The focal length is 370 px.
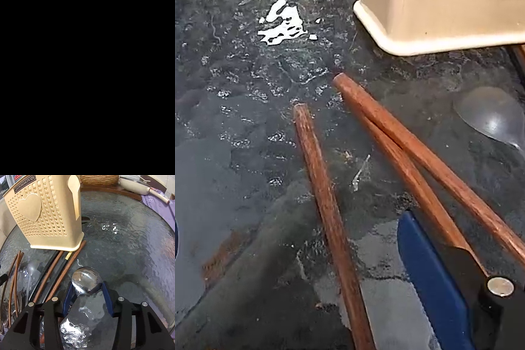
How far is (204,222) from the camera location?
141 millimetres

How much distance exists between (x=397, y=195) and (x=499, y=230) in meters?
0.046

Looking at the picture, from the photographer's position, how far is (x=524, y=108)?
0.194 m

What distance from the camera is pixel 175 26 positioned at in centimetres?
19.9

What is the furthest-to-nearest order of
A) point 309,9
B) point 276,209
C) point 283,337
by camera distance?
point 309,9
point 276,209
point 283,337

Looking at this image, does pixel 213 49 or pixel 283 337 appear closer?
pixel 283 337

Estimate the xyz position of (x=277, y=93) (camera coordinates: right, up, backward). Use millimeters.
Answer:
(-36, 40, -179)

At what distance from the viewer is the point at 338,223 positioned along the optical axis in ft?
0.483

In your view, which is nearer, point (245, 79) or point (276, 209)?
point (276, 209)

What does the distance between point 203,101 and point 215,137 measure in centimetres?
2.4

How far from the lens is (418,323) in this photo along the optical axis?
0.430ft

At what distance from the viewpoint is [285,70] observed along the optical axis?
188 mm

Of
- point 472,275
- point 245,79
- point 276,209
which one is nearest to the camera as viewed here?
point 472,275

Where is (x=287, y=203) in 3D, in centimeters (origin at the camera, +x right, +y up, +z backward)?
(-2.5, -1.2, -15.0)

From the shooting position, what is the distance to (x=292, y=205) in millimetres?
150

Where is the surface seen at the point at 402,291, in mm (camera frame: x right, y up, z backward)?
(21, -45, -137)

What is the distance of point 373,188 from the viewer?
0.158 metres

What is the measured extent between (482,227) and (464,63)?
102mm

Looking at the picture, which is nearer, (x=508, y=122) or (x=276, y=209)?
(x=276, y=209)

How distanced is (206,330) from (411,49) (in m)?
0.164

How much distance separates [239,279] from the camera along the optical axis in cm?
13.2

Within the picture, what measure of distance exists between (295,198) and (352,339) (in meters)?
0.061
